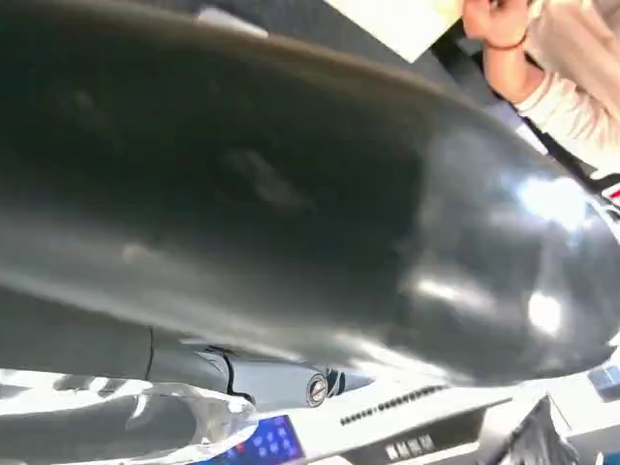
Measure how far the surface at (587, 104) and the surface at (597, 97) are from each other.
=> 2.6cm
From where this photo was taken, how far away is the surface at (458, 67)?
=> 94.2cm
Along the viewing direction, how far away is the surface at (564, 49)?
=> 83.8cm
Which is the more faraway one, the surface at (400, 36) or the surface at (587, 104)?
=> The surface at (587, 104)
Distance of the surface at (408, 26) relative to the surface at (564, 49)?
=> 42.9cm
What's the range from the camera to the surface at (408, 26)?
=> 59.5cm
